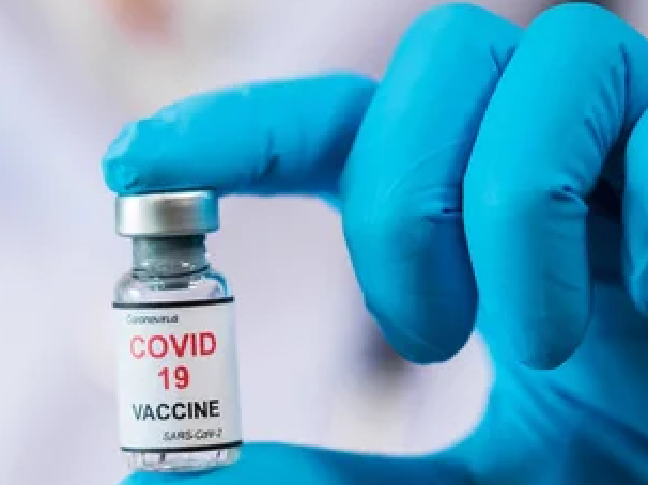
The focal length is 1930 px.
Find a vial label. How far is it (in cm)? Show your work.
Location: (178, 377)
Edge pixels: (174, 304), (180, 449)
Apparent span = √((180 - 174)² + (449 - 304)²) = 145 px
Real span ≈ 1.9 cm
Depth = focal length · real span / apparent span = 1930 · 1.9 / 145 = 25.3 cm
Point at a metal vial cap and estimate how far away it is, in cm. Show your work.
Location: (167, 214)
Edge pixels: (114, 216), (219, 210)
Apparent span = √((219 - 114)² + (216 - 210)²) = 105 px
Real span ≈ 1.4 cm
Depth = focal length · real span / apparent span = 1930 · 1.4 / 105 = 25.7 cm
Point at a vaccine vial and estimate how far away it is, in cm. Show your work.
Location: (174, 338)
Edge pixels: (165, 193), (182, 471)
Apparent span = √((182 - 165)² + (471 - 193)²) = 279 px
Real span ≈ 3.7 cm
Depth = focal length · real span / apparent span = 1930 · 3.7 / 279 = 25.6 cm
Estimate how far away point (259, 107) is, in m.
0.274
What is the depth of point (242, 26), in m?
0.364
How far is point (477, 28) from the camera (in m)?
0.271
